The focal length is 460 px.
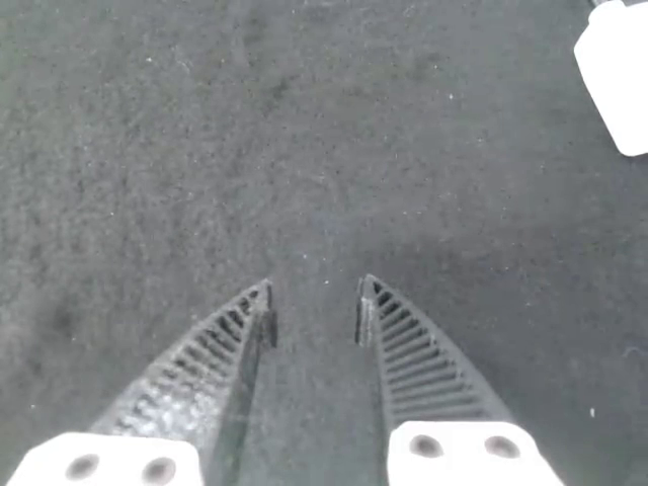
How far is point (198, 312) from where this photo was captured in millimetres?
164

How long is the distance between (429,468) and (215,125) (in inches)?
5.75

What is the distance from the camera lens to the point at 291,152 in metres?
0.174

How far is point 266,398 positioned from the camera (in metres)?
0.155

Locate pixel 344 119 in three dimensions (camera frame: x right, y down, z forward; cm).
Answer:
(1.0, -4.4, 17.4)

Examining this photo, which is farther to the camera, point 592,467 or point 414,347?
point 592,467

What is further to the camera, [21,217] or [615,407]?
[21,217]

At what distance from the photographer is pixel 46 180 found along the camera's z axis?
18.4cm

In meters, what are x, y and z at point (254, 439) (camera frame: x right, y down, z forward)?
(-0.021, 0.067, 0.152)

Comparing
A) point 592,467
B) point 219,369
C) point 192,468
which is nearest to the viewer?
point 192,468

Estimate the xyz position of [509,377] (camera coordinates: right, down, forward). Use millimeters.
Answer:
(61, 45, 147)

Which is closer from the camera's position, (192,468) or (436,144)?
(192,468)

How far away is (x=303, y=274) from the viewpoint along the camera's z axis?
6.40 inches

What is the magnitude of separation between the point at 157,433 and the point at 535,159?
0.146 metres

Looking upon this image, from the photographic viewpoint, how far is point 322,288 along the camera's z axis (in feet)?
0.527

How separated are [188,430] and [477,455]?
1.91 inches

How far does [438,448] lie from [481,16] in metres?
0.162

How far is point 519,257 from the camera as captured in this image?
0.155m

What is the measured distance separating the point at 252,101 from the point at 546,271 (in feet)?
0.405

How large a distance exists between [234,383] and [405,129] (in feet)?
0.380

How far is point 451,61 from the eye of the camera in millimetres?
175

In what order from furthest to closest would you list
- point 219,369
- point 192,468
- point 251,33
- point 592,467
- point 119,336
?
point 251,33 → point 119,336 → point 592,467 → point 219,369 → point 192,468

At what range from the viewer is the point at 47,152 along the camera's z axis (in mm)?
187
